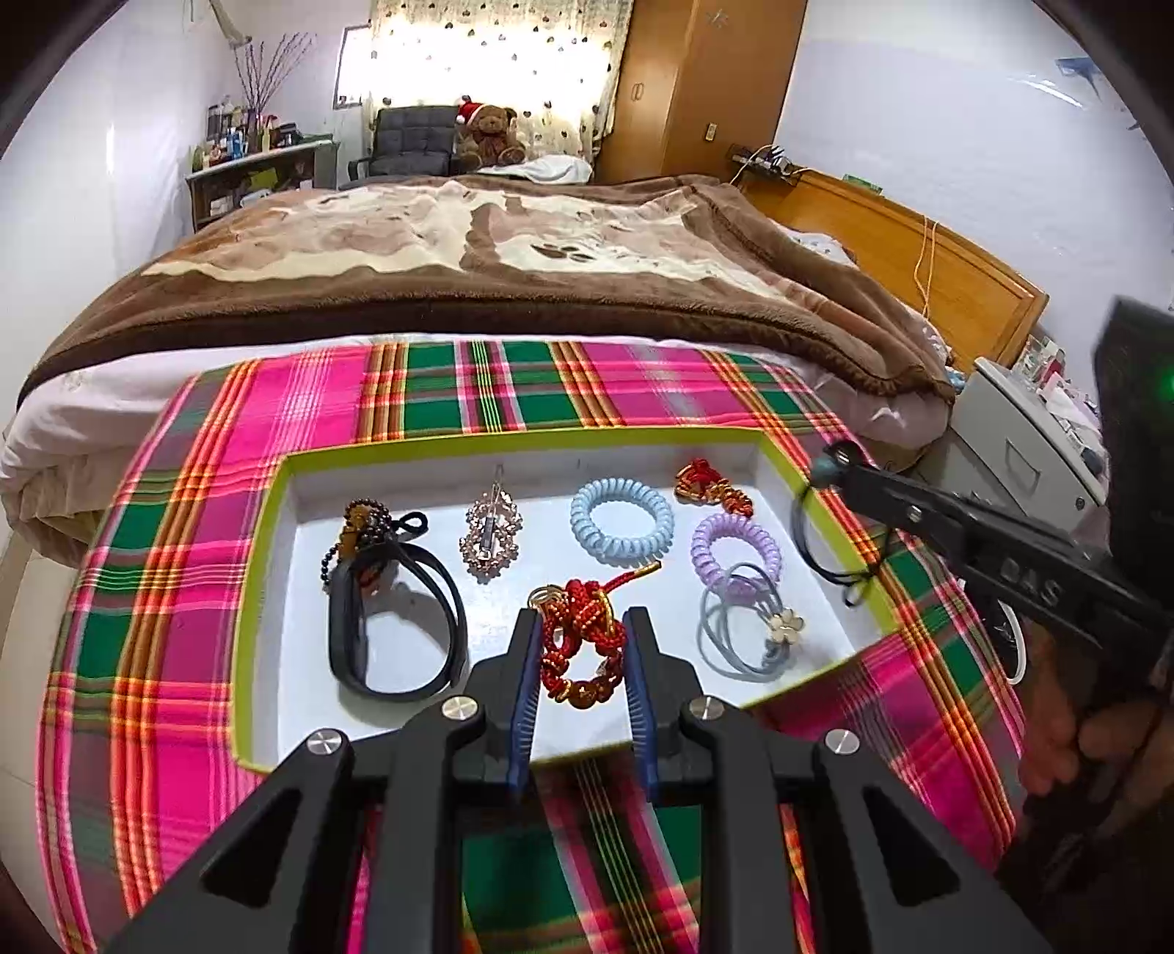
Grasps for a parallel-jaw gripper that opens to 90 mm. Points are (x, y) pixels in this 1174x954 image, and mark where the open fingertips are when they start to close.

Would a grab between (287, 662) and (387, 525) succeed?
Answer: No

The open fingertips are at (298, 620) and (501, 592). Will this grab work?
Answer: Yes

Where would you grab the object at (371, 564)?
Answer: [[309, 625], [476, 581]]

